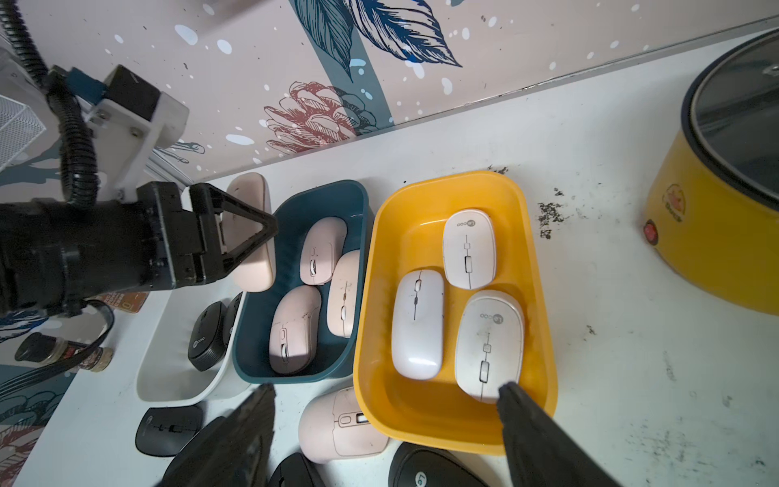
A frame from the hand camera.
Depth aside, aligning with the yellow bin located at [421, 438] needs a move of 0.025 meters to the right and 0.128 meters down.
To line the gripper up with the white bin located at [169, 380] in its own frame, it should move 0.307 meters to the left and 0.246 meters down.
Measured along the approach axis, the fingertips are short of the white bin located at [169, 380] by 0.195 meters.
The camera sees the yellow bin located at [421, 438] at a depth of 0.205 meters.
